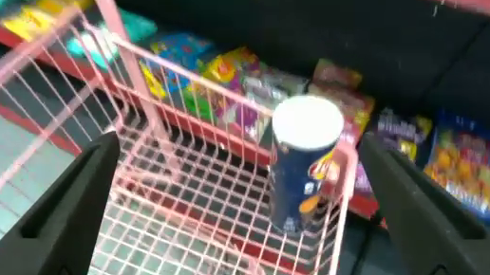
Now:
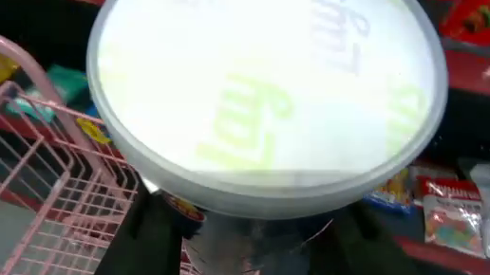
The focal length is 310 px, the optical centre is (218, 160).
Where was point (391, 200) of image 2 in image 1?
[484, 207]
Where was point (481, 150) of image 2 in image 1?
out of view
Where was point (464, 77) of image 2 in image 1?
out of view
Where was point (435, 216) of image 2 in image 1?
out of view
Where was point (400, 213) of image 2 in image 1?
out of view
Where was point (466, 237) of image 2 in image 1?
out of view
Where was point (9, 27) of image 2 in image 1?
out of view
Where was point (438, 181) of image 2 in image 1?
out of view
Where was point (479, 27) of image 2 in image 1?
out of view
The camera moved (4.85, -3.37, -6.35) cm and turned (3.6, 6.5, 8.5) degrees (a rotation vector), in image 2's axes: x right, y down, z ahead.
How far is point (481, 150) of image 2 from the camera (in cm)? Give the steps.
Same point in image 1: out of view, so can't triangulate
Estimated depth ≈ 81.9 cm
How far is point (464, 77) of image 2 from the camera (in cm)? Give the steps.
Same point in image 1: out of view, so can't triangulate
Estimated depth ≈ 37.9 cm
